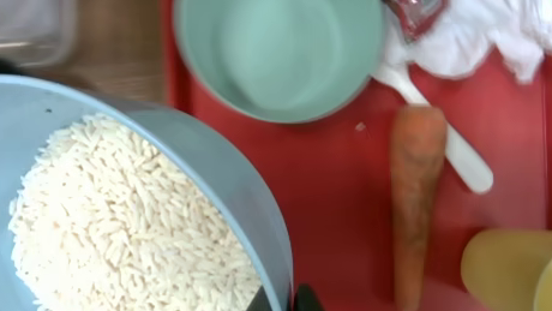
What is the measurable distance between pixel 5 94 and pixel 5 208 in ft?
0.148

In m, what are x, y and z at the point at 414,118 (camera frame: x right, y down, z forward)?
(0.090, -0.024, 0.250)

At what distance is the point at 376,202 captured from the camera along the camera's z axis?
0.920ft

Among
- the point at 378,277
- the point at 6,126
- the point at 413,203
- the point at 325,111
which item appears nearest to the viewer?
the point at 6,126

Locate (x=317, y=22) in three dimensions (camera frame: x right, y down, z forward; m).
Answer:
(0.029, -0.092, 0.269)

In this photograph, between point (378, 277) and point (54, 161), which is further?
point (378, 277)

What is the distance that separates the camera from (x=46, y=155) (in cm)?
12.1

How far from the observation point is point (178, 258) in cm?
11.9

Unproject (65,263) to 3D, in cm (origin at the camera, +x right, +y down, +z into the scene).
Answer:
(-6.6, 3.4, 12.4)

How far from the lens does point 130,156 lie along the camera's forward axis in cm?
11.6

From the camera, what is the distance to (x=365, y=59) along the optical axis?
0.773 feet

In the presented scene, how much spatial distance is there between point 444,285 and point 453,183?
0.078m

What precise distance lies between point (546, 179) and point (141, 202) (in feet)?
1.033

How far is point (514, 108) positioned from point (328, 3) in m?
0.169

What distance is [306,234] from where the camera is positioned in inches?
10.77

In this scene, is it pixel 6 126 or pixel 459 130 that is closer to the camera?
pixel 6 126

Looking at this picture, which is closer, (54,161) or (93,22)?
(54,161)

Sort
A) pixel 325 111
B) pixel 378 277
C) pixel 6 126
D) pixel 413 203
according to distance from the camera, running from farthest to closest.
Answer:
pixel 378 277 > pixel 413 203 > pixel 325 111 > pixel 6 126

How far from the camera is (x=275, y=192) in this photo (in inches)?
10.66

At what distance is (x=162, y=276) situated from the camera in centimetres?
12.0

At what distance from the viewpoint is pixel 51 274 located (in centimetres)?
12.5

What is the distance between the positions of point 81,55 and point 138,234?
7.27 inches

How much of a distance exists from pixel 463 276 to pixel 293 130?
0.553 feet
